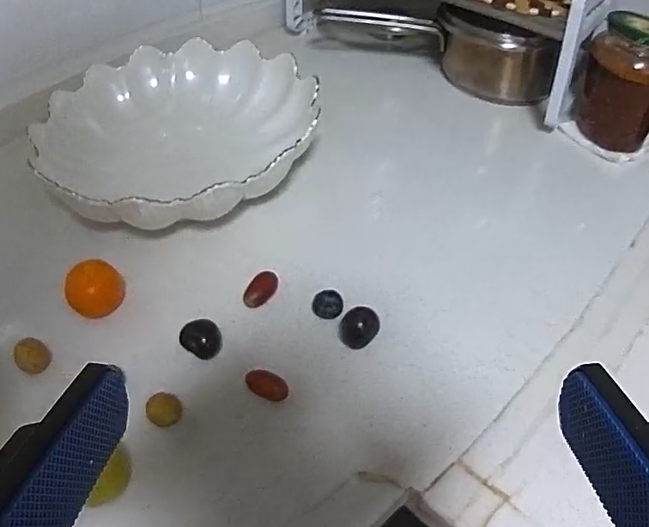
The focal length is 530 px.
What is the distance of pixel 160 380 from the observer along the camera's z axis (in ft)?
1.132

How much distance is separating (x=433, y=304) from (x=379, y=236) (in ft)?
0.266

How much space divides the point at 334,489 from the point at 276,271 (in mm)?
179

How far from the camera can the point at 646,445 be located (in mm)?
77

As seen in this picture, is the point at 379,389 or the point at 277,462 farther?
the point at 379,389

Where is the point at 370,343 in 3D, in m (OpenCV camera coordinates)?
(0.032, 0.057, 0.368)

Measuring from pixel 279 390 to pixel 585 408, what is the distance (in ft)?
0.833

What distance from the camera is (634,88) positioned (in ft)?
1.493

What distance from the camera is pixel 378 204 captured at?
0.466 meters

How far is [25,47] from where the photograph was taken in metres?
0.507

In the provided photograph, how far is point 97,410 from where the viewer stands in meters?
0.098

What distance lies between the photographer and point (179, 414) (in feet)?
1.051

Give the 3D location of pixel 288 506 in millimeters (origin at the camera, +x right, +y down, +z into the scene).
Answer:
(-22, 144, 288)

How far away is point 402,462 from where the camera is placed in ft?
1.008

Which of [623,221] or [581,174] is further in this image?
[581,174]

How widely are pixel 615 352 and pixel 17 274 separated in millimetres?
491

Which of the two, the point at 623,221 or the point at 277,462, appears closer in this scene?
the point at 277,462

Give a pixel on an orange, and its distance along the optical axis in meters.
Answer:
(95, 289), 0.361 meters

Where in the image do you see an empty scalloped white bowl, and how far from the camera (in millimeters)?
(172, 135), 527 millimeters
